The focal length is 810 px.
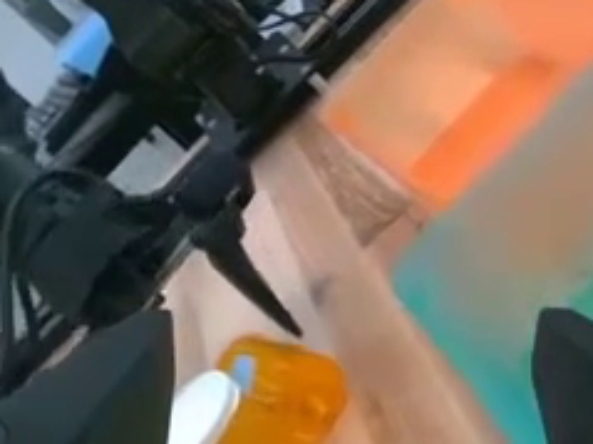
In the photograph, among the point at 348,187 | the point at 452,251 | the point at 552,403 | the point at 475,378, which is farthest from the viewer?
the point at 348,187

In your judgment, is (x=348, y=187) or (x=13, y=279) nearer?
(x=13, y=279)

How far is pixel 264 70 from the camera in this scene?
29.43 inches

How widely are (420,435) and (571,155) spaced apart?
0.436 feet

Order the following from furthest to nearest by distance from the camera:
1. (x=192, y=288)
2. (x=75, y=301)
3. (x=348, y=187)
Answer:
(x=192, y=288)
(x=348, y=187)
(x=75, y=301)

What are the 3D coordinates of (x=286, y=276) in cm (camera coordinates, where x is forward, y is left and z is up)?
(53.3, 0.7, -3.6)

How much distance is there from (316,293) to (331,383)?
102 mm

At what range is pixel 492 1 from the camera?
487 mm

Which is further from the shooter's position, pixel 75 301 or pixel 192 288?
pixel 192 288

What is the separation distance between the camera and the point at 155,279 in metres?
0.43

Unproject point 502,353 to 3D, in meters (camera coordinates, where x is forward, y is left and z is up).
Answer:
(0.325, -0.083, -0.053)

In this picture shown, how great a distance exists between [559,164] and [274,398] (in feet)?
0.53

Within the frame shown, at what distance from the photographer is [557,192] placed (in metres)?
0.32

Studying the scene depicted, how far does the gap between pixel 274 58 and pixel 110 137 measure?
1.482 feet

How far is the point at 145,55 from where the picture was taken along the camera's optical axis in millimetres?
683

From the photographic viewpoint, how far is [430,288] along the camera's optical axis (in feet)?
1.03

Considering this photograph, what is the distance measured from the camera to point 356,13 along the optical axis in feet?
2.58

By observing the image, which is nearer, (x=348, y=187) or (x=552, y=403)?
(x=552, y=403)

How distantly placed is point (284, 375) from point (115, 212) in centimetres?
11.7

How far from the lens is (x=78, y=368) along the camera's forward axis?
8.4cm

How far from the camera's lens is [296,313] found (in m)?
0.49

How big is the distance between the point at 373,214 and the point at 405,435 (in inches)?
7.24

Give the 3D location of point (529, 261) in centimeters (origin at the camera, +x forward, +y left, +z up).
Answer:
(32.3, -9.3, -1.6)
